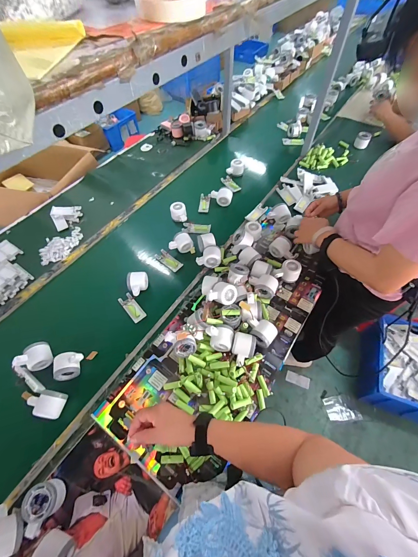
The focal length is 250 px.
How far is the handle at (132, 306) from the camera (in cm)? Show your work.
Edge pixels: (120, 298), (139, 322)
Real size: about 9.6 cm
Size in the image = sqrt((139 - 120)^2 + (322 - 298)^2) = 31 px
Depth = focal length * real size / size in the image = 250 * 9.6 / 31 = 77.4 cm
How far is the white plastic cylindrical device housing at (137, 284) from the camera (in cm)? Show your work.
Edge pixels: (136, 271), (136, 297)
Real size: about 7.9 cm
Size in the image = 297 - 271 = 26 px
Depth = focal length * real size / size in the image = 250 * 7.9 / 26 = 76.0 cm
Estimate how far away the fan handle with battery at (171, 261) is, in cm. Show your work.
Edge pixels: (155, 255), (177, 271)
Real size: about 9.5 cm
Size in the image = sqrt((177 - 155)^2 + (271 - 255)^2) = 27 px
Depth = focal length * real size / size in the image = 250 * 9.5 / 27 = 88.0 cm
